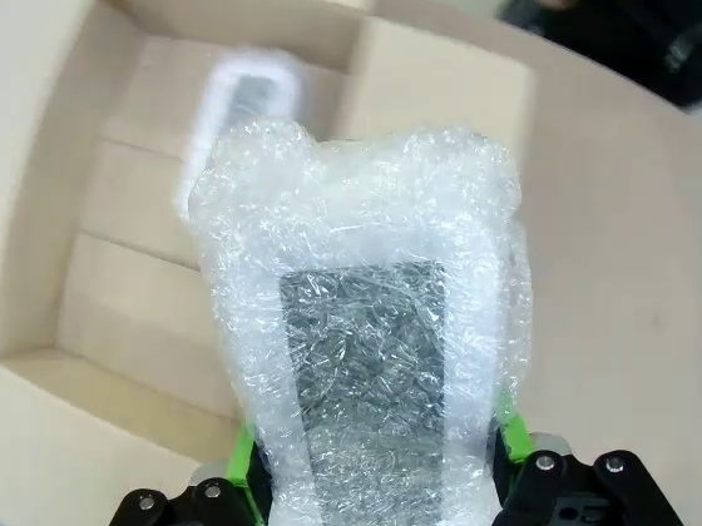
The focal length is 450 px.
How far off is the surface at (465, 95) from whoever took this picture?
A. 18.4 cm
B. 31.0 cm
B
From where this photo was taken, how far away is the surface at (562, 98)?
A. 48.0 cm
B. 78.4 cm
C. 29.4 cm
A
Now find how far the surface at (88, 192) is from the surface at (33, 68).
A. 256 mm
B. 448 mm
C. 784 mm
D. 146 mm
D
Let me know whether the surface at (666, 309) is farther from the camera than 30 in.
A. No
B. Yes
A
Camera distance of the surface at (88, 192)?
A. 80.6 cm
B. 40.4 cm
B
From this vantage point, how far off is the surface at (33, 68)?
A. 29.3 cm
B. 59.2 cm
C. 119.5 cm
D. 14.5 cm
A
